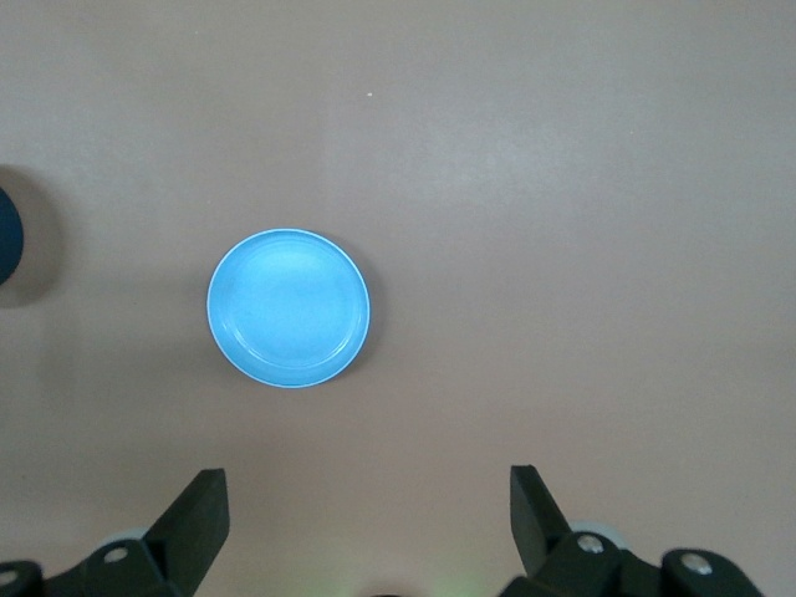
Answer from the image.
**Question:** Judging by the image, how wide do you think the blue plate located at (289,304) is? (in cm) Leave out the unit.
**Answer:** 19.6

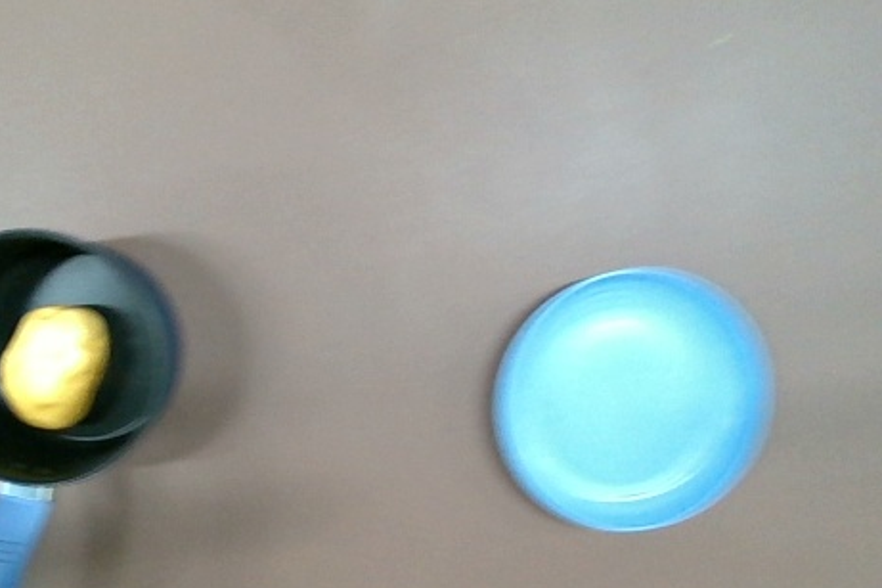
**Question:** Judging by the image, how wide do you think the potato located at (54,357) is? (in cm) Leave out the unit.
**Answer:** 6.8

